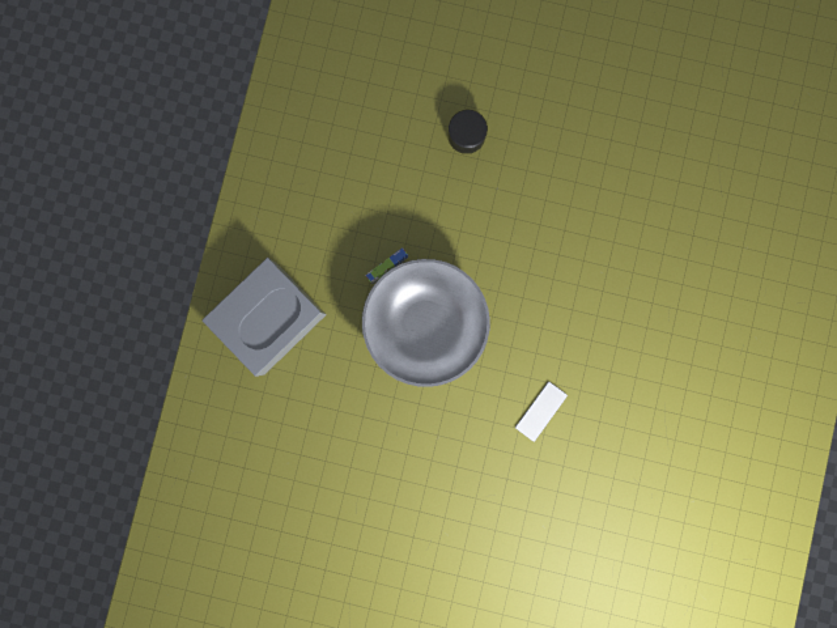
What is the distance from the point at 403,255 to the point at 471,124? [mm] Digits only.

165

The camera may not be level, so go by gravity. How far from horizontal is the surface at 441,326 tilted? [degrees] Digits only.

0

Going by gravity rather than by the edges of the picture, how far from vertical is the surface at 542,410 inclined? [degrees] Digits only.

90

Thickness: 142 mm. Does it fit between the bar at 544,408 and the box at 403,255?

yes

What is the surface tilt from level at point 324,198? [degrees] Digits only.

0

